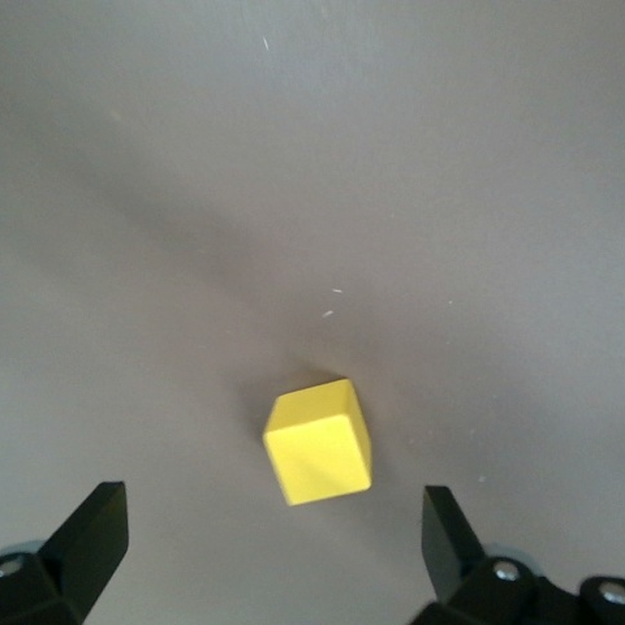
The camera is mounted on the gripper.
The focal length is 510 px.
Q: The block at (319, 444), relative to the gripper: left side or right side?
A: right
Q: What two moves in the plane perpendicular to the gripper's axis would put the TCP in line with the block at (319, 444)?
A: 1.5 cm to the right; 2.3 cm down
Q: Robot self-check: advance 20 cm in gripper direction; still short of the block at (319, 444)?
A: no
